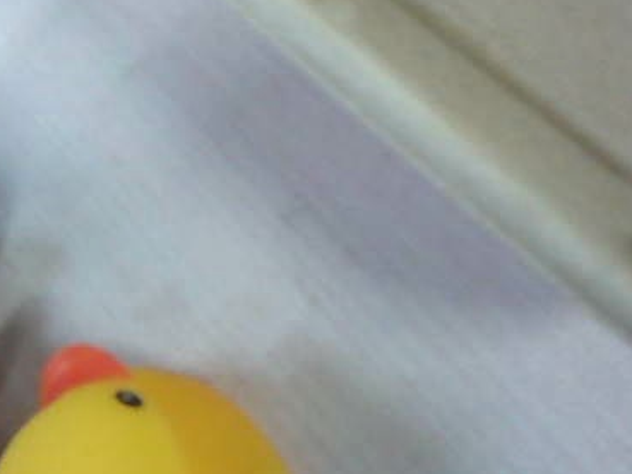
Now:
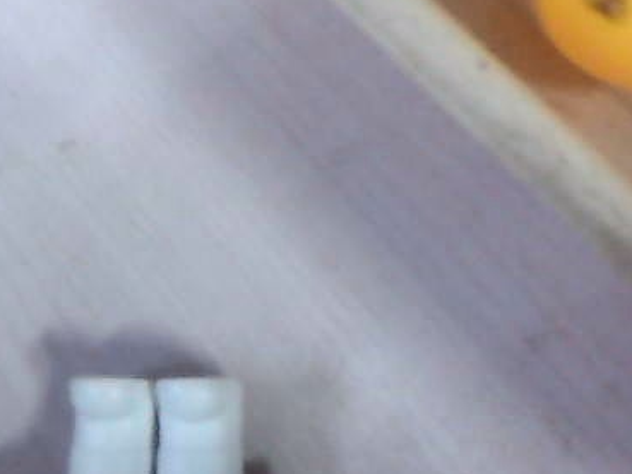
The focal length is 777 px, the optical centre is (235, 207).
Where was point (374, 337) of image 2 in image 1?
[155, 219]
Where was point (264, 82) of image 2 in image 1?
[69, 15]
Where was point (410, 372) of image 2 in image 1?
[184, 246]
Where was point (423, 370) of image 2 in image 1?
[195, 244]
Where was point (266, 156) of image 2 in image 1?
[69, 74]
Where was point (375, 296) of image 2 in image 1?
[157, 185]
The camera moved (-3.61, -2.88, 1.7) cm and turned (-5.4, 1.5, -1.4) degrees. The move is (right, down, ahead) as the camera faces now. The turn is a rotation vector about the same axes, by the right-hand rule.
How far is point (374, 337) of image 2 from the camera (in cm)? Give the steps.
Match in image 1: (155, 219)
Lens distortion: small
Without the rotation = (155, 219) rotated by (5.4, -1.5, 1.4) degrees = (135, 143)
Shift in x = 135 − 374 = -239 px
Pixels from centre = 135 − 235 = -100 px
Depth = (focal length × move right − pixels from centre × move ahead) ÷ shift = (777 × (-3.61) − (-100) × 1.7) ÷ (-239) = (-2804.97 − (-170)) ÷ (-239) = -2634.97 ÷ (-239) = 11.0 cm
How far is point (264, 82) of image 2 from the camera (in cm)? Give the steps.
Match in image 1: (69, 15)
Lens distortion: small
Without the rotation = (69, 15) rotated by (5.4, -1.5, 1.4) degrees = (48, -71)
Shift in x = 48 − 264 = -216 px
Pixels from centre = 48 − 235 = -187 px
Depth = (focal length × move right − pixels from centre × move ahead) ÷ shift = (777 × (-3.61) − (-187) × 1.7) ÷ (-216) = (-2804.97 − (-317.9)) ÷ (-216) = -2487.07 ÷ (-216) = 11.5 cm
